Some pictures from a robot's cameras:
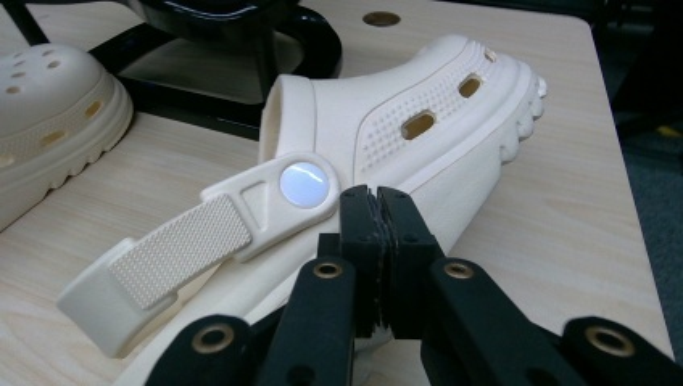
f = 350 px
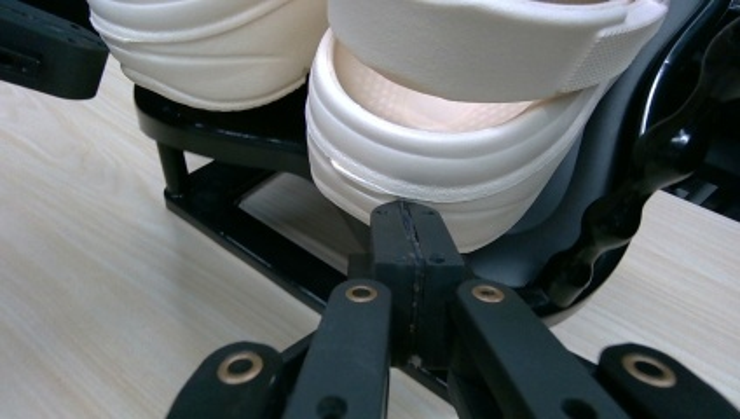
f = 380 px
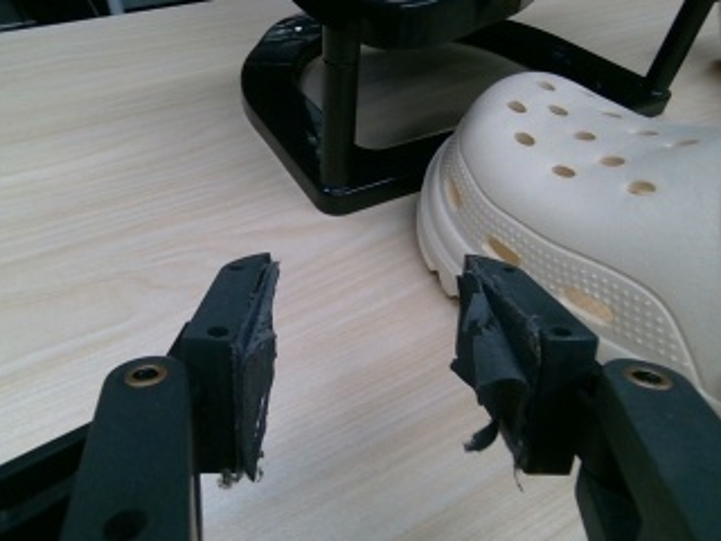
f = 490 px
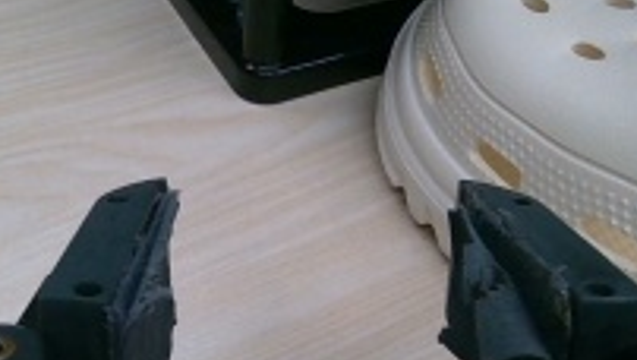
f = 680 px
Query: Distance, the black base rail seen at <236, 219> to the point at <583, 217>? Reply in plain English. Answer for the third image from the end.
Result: About 225 mm, straight-line.
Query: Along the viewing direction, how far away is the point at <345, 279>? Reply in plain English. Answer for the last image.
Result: 199 mm, roughly.
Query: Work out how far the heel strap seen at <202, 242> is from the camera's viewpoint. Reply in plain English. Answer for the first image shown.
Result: I'd estimate 114 mm.
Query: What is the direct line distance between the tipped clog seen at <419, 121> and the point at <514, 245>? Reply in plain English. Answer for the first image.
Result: 115 mm or so.
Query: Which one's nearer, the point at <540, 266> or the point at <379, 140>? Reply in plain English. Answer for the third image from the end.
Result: It looks like the point at <379, 140> is nearer.
